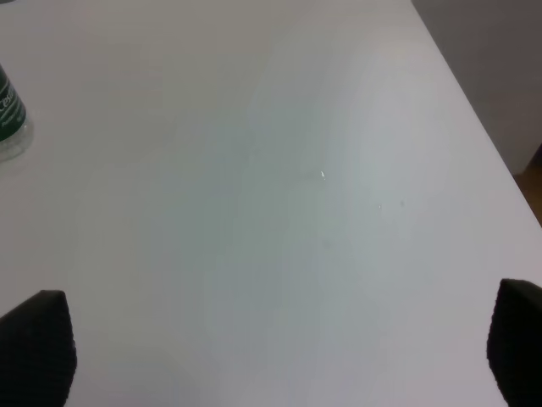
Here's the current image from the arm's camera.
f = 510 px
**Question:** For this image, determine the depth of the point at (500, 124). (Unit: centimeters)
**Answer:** about 108.2 cm

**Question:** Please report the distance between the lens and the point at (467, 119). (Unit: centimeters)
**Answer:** about 48.0 cm

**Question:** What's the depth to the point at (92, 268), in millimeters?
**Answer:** about 386 mm

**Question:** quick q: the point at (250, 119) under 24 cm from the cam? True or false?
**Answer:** false

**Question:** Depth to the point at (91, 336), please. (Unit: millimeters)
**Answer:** about 353 mm

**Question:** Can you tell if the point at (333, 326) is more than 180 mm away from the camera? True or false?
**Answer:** true

